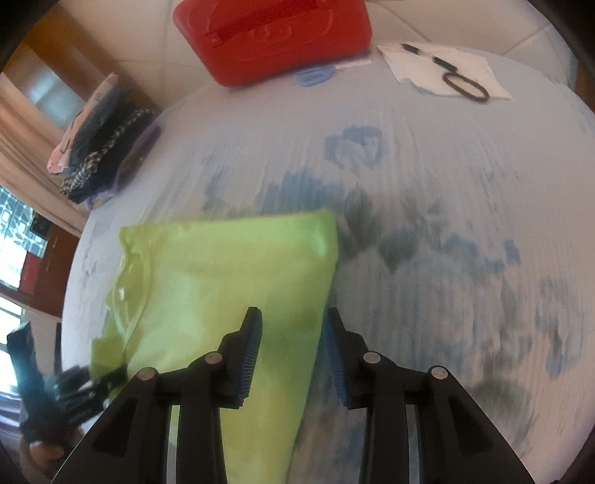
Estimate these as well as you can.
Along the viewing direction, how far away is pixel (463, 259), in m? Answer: About 0.114 m.
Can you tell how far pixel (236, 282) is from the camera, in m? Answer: Pixel (236, 282) sits about 0.167 m away.
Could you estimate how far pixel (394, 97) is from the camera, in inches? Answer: Around 7.5 in.
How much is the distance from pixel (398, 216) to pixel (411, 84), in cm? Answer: I'd say 19.7 cm.
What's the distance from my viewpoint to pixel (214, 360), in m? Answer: It's roughly 0.076 m from the lens.
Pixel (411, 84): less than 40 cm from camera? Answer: Yes
